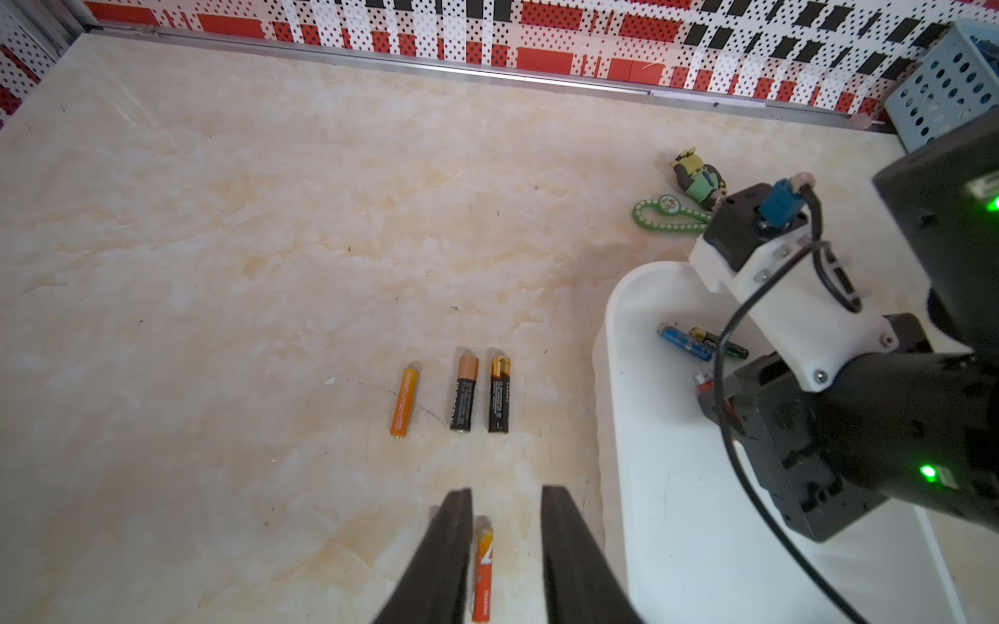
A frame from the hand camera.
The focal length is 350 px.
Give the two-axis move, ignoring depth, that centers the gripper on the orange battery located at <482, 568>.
left: 0.5in / down: 5.2in
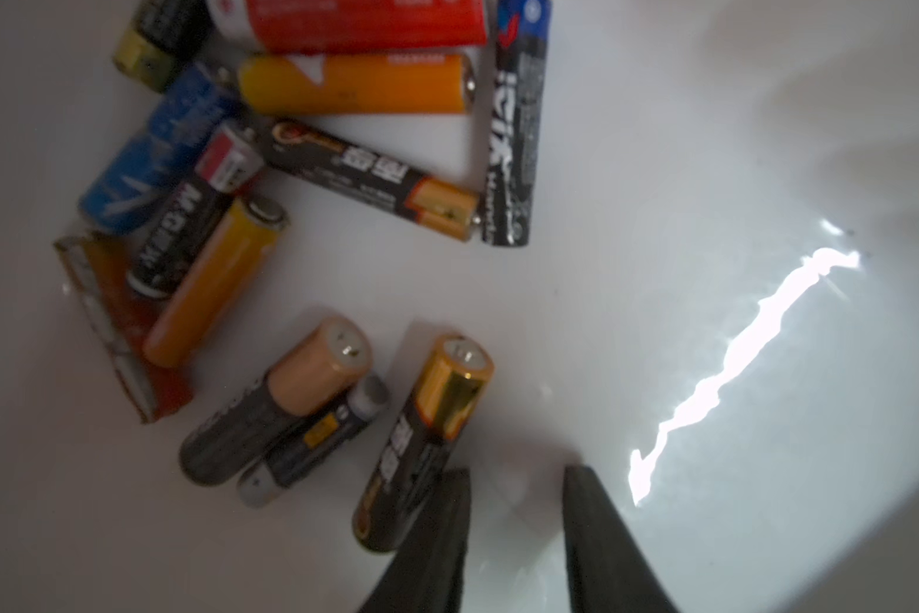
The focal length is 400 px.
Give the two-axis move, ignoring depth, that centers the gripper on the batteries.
left: 1.1in / up: 3.3in
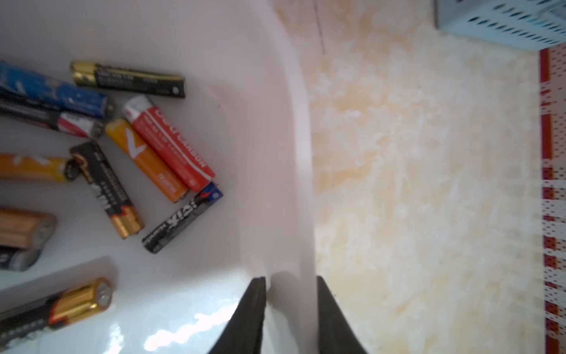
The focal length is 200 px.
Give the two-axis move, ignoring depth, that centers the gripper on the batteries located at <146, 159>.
left: 2.6in / up: 2.0in
